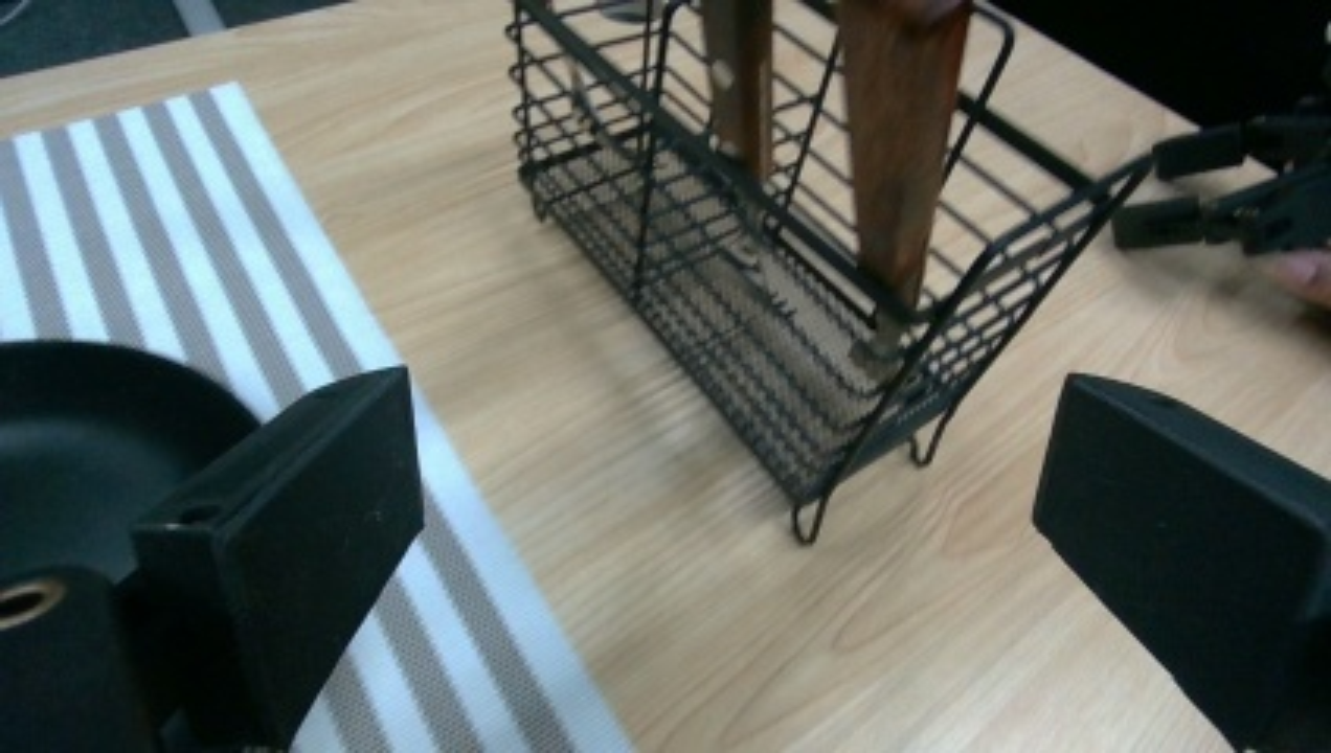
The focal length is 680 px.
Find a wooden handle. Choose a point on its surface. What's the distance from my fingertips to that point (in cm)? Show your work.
Where the fingertips would meet: at (723, 422), depth: about 11.4 cm
Wooden handle: at (732, 42), depth: about 13.7 cm
Forward = object depth - fingertip depth = 13.7 - 11.4 = 2.3 cm
Right of the fingertips: about 0.4 cm
Down from the fingertips: about -7.5 cm
Distance = sqrt(forward^2 + right^2 + down^2) = sqrt(2.3^2 + 0.4^2 + (-7.5)^2) = 7.9 cm
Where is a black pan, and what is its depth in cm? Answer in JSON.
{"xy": [117, 421], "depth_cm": 24.5}
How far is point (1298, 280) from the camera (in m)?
0.315
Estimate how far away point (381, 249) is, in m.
0.319
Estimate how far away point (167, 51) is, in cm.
39.2
